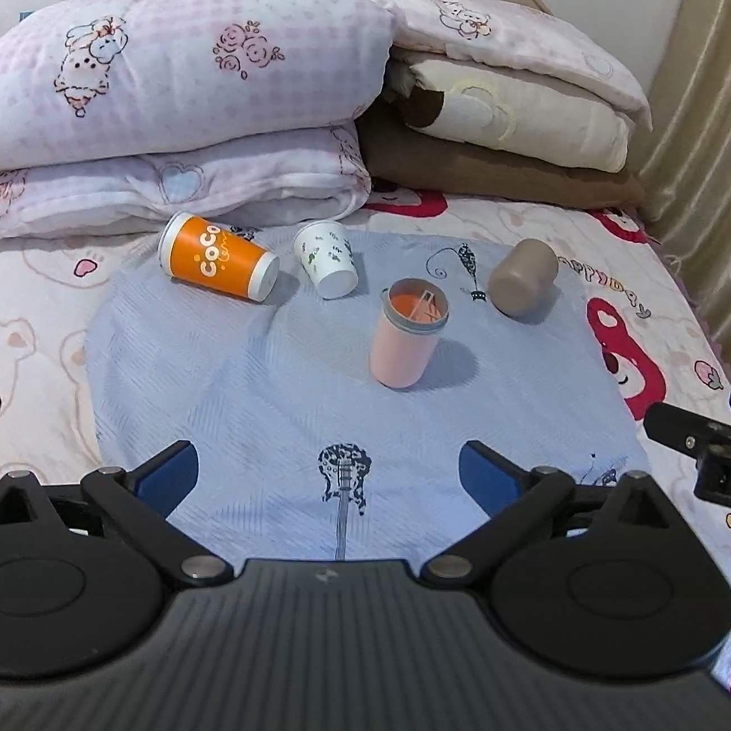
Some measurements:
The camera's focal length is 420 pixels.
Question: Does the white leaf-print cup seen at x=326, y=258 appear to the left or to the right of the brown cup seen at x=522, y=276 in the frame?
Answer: left

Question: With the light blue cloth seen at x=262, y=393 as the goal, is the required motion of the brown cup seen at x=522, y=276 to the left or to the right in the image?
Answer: left

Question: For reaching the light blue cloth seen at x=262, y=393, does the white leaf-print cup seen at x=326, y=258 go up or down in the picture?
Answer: down

